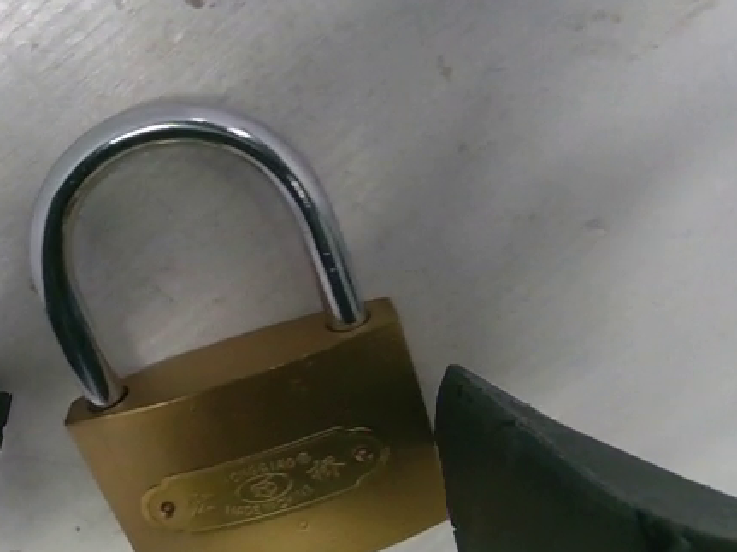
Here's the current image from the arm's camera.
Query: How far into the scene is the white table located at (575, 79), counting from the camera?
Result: roughly 5.5 in
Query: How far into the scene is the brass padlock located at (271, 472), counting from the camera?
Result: roughly 5.6 in
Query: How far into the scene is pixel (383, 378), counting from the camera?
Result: roughly 5.5 in
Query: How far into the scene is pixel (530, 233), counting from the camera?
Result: roughly 5.9 in
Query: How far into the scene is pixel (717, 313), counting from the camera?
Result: roughly 6.6 in
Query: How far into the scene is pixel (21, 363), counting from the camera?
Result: roughly 5.5 in
